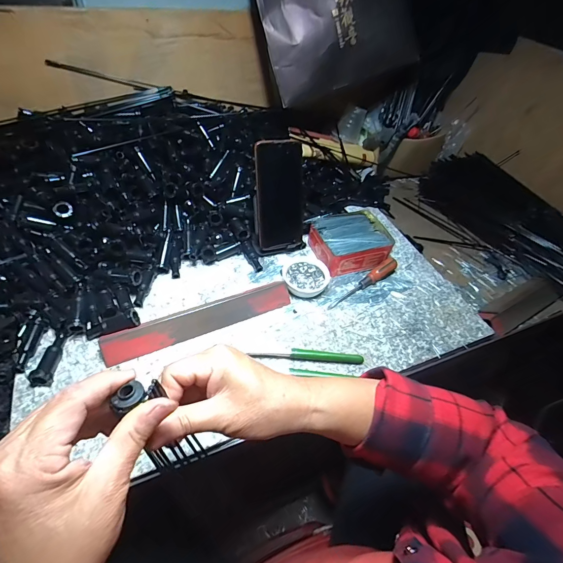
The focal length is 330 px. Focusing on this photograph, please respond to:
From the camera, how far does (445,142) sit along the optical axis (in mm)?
845

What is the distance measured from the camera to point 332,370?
44.6cm

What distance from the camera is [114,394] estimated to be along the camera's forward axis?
0.201 metres

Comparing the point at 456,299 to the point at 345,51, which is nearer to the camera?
the point at 456,299

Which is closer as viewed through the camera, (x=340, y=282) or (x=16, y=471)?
(x=16, y=471)

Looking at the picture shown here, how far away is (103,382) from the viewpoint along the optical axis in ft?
0.630

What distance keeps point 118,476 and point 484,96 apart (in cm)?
92.8

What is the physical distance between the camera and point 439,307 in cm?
53.4

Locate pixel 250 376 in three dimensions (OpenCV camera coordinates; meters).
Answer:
(-0.023, 0.071, 0.247)

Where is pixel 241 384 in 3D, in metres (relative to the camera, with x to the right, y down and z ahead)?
(-0.029, 0.075, 0.241)

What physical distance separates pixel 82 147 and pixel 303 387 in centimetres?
57.0

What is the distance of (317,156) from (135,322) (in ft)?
1.621

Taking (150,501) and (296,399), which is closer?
(296,399)

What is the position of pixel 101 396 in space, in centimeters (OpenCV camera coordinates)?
(-10.3, 6.6, 19.0)

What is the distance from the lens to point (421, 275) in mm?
582

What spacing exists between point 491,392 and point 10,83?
4.834 feet

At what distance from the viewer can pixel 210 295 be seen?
20.03 inches

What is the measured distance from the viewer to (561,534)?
213 mm

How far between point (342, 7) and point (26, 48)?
52.4 centimetres

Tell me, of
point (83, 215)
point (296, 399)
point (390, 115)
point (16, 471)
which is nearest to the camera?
point (16, 471)

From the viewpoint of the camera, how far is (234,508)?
0.990 m

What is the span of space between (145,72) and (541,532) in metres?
0.791

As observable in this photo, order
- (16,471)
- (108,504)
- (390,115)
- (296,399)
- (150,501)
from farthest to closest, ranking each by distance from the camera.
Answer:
(390,115)
(150,501)
(296,399)
(108,504)
(16,471)
